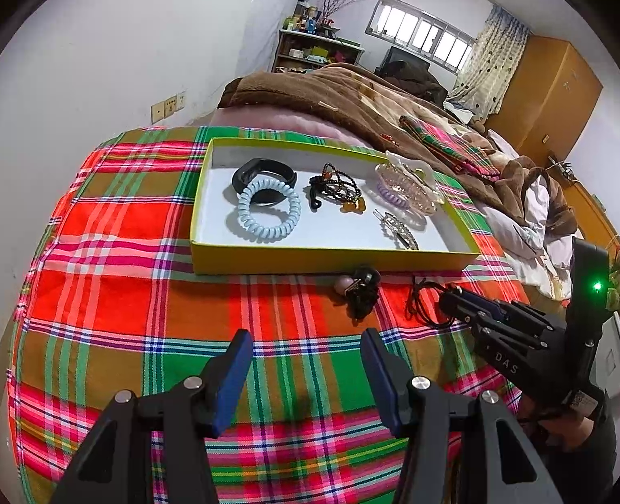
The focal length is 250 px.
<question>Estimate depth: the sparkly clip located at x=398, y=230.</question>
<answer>The sparkly clip located at x=398, y=230 has a depth from the camera of 25.2 centimetres.</answer>
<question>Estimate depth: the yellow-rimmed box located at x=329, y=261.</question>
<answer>The range from the camera to the yellow-rimmed box located at x=329, y=261 is 17.9 centimetres.</answer>
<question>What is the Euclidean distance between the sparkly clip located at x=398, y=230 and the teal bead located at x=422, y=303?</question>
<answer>The 3D distance between the sparkly clip located at x=398, y=230 and the teal bead located at x=422, y=303 comes to 8.4 centimetres.</answer>
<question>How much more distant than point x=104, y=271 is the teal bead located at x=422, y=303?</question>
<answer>Compared with point x=104, y=271, the teal bead located at x=422, y=303 is farther from the lens by 6.5 centimetres.</answer>
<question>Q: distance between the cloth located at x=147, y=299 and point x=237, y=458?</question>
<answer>From the cloth located at x=147, y=299 to point x=237, y=458 it is 11.6 centimetres.</answer>
